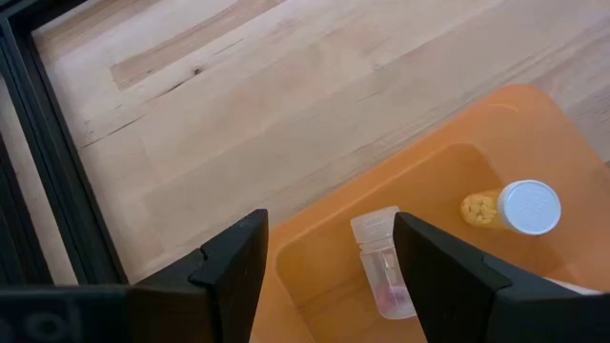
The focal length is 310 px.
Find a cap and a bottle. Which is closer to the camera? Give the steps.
Cap: at (528, 200), depth: about 14.9 cm
Bottle: at (374, 224), depth: about 19.2 cm
Depths: 14.9 < 19.2
Closer: cap
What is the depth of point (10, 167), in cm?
23.7
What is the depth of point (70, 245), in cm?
21.6
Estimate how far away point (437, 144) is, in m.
0.219
